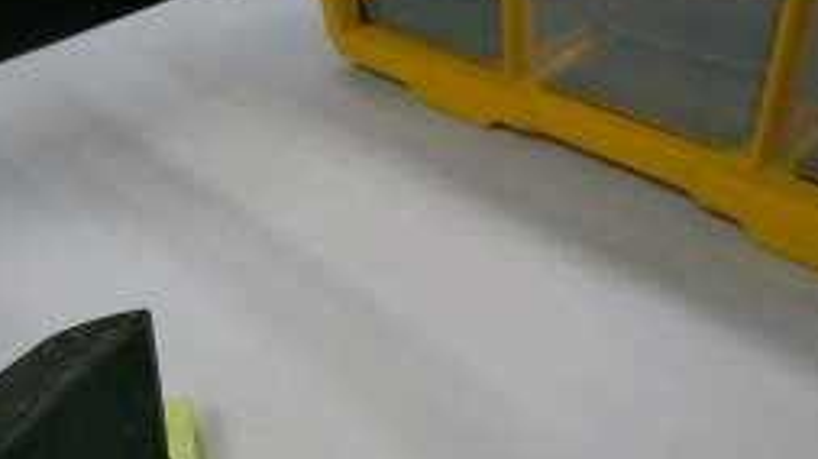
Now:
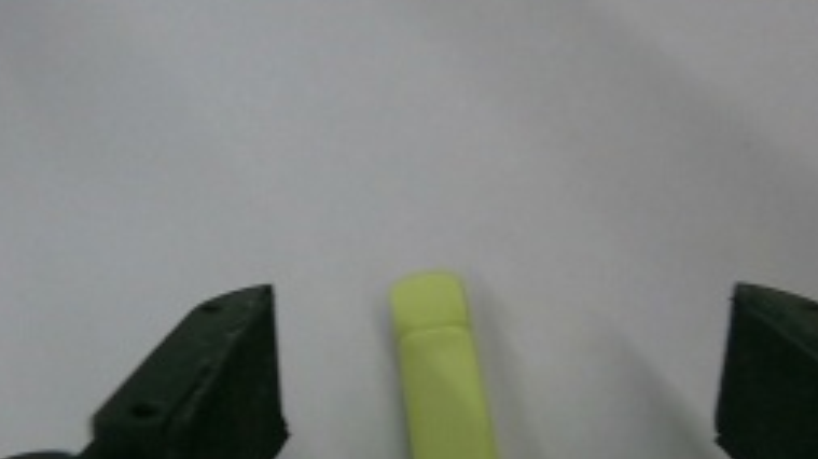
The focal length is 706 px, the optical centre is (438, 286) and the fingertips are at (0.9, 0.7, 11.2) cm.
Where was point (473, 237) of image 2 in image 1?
[207, 384]
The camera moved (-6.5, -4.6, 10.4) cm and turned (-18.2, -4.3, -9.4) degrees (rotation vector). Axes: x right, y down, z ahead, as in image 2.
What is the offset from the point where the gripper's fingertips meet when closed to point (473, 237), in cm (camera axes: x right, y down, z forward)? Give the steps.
Same point in image 1: (207, 384)
Lens distortion: small
Without the rotation = (207, 384) rotated by (18.2, 4.3, 9.4) degrees = (267, 124)
Shift in x = 267 - 473 = -206 px
Pixels from centre = 267 - 438 = -171 px
Depth = (focal length * move right - pixels from centre * move ahead) / shift = (706 * (-6.5) - (-171) * 10.4) / (-206) = (-4589 - (-1778.4)) / (-206) = -2810.6 / (-206) = 13.6 cm
Right of the camera = (x - centre x) * depth / focal length = (473 - 438) * 13.6 / 706 = 0.7 cm
Down from the camera = (y - centre y) * depth / focal length = (237 - 286) * 13.6 / 706 = -0.9 cm
From the fingertips = (right, down, depth) - fingertips = (0.7, -0.9, 13.6) - (0.9, 0.7, 11.2) = (-0.2, -1.6, 2.4) cm
Between the fingers? no
